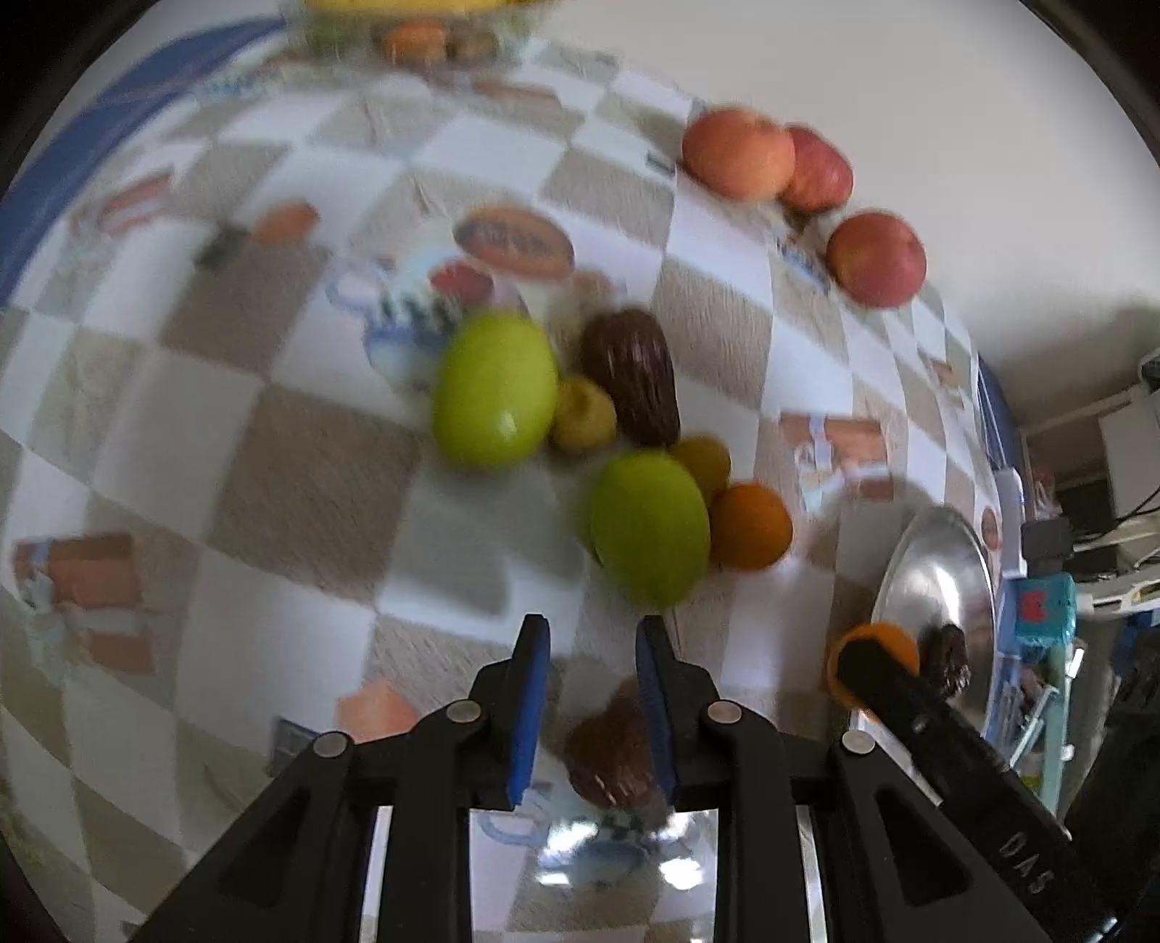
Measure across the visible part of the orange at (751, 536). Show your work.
True size ≈ 3.2 cm
Edge pixels: (750, 482), (753, 570)
Size in the image = √((753 - 750)² + (570 - 482)²) = 88 px
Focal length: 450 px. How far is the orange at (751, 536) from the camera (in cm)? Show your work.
Distance = focal length · true size / size in the image = 450 · 3.2 / 88 = 16.4 cm
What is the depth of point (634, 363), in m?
0.145
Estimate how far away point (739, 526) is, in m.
0.151
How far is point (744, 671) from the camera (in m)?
0.172
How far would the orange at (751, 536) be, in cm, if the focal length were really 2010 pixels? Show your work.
Distance = focal length · true size / size in the image = 2010 · 3.2 / 88 = 73.1 cm
